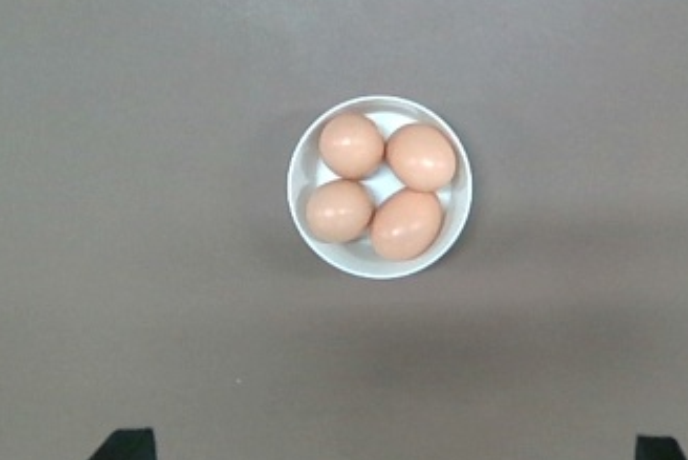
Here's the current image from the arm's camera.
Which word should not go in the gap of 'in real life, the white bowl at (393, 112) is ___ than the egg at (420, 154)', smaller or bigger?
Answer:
smaller
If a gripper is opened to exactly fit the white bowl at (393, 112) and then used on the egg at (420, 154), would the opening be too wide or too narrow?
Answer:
too wide
